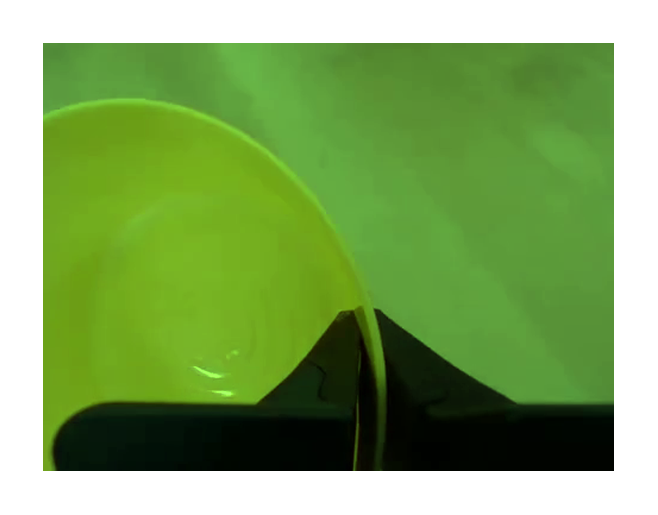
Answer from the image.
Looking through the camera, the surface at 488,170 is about one hundred sixty-nine millimetres away.
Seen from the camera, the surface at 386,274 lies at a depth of one hundred sixty-two millimetres.
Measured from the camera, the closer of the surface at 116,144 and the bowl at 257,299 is the surface at 116,144.
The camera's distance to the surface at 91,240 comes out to one hundred thirty millimetres.
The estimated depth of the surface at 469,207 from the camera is one hundred sixty-four millimetres.
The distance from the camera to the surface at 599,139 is one hundred sixty-two millimetres.
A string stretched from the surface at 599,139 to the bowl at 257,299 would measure one hundred fifty-three millimetres.
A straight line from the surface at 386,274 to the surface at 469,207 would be forty-five millimetres long.
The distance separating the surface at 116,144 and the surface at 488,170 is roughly one hundred forty-four millimetres.
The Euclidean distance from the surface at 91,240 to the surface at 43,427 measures sixty-three millimetres.
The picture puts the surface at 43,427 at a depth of one hundred twenty-three millimetres.
